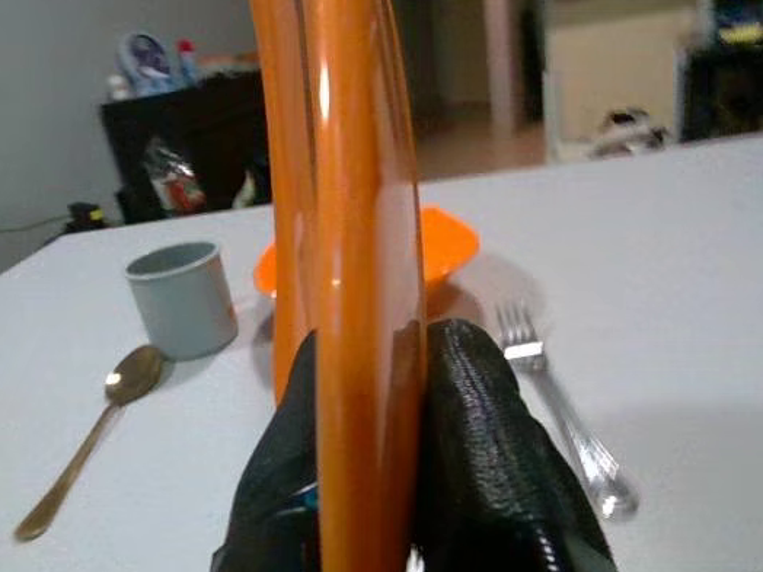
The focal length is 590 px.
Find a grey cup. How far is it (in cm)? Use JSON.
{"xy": [176, 280], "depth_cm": 45.4}
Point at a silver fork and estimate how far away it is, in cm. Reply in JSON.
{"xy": [610, 491], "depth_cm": 28.2}
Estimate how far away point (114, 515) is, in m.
0.34
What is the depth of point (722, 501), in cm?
26.6
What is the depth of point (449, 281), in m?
0.52
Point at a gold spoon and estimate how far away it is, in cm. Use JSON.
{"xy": [137, 373], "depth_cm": 45.6}
